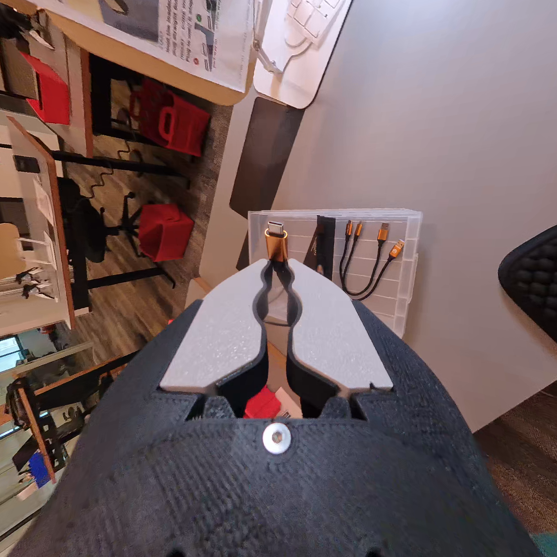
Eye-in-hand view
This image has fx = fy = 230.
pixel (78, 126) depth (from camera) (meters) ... 1.21
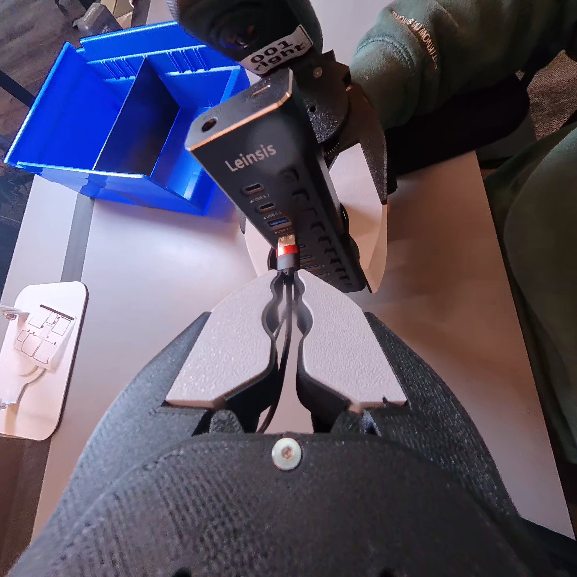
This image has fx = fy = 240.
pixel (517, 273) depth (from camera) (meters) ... 0.20
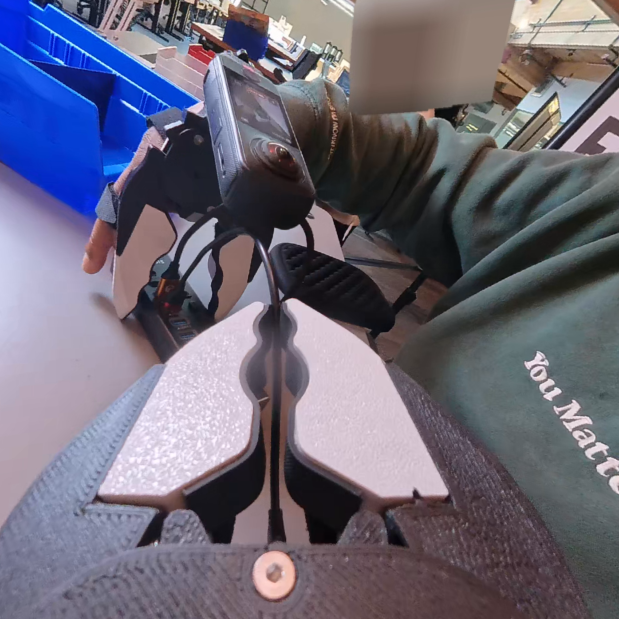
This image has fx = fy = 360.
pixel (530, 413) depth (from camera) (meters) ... 0.29
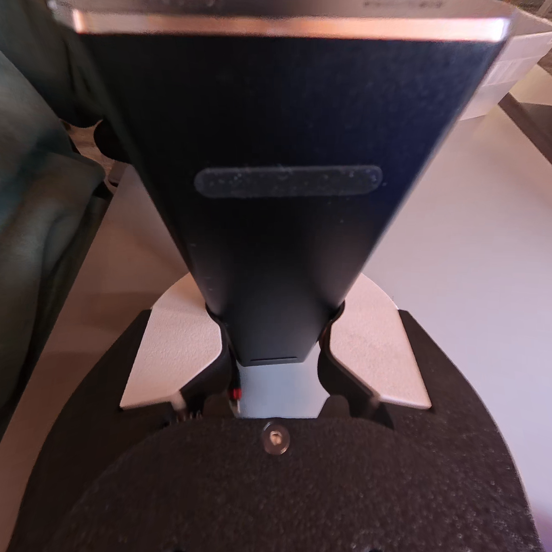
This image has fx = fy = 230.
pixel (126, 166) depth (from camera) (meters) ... 0.26
